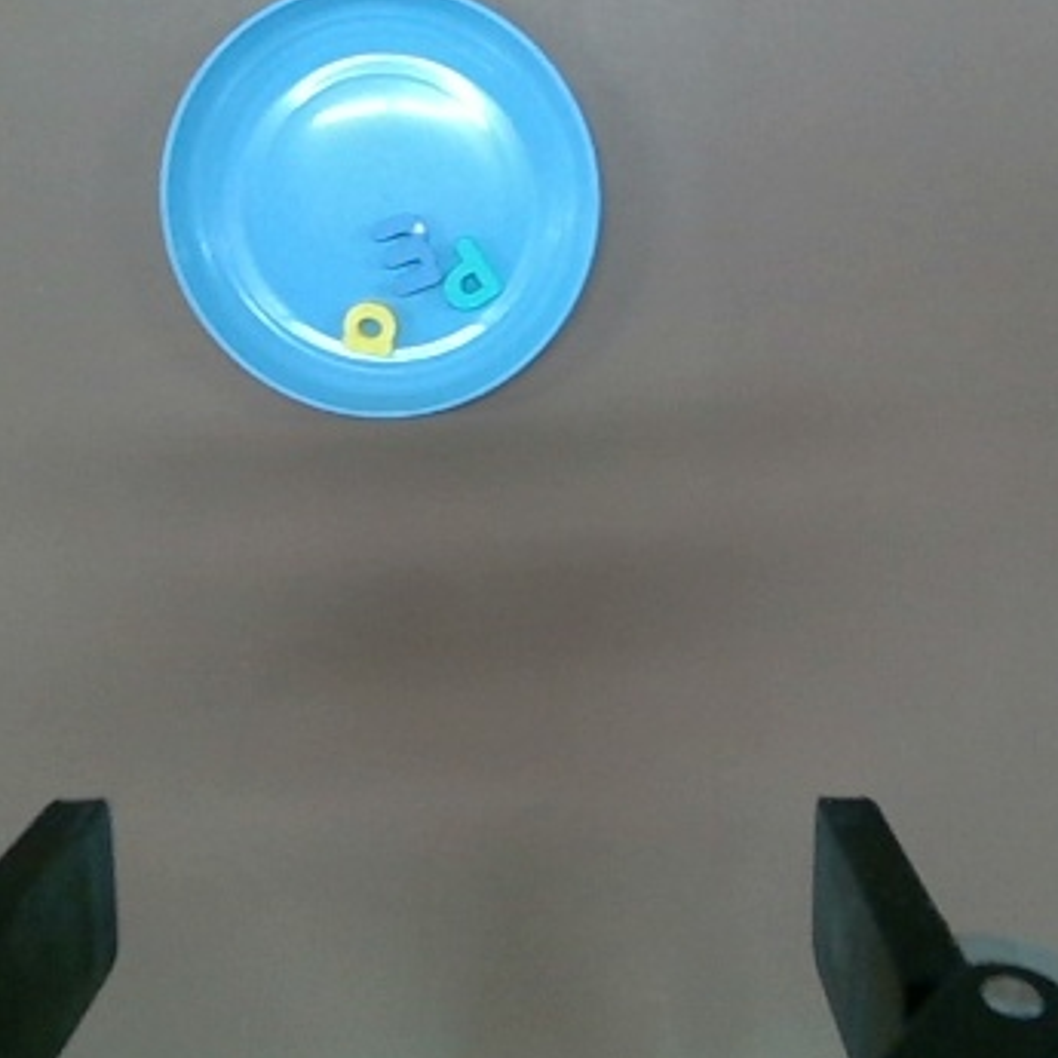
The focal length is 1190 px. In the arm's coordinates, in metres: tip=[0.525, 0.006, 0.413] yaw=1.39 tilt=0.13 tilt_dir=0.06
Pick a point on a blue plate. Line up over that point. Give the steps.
Blue plate: pixel (381, 185)
Spot straight below the gripper: (495, 325)
Gap right in the picture ~ -0.052 m
Gap up in the picture ~ 0.066 m
Picture right, in the arm's axes = (cos(yaw), sin(yaw)) = (cos(1.39), sin(1.39)) = (0.180, 0.984)
Picture up, in the arm's axes = (-sin(yaw), cos(yaw)) = (-0.984, 0.180)
Move = gap right * picture right + gap up * picture up = -0.052 * (0.180, 0.984) + 0.066 * (-0.984, 0.180) = (-0.074, -0.039) m
Target = tip + move = (0.525, 0.006) + (-0.074, -0.039) = (0.451, -0.033) m
Length of the move = sqrt((-0.074)**2 + (-0.039)**2) = 0.084 m
Lined up already (within 0.02 m)? 0.084 >= 0.02, so no
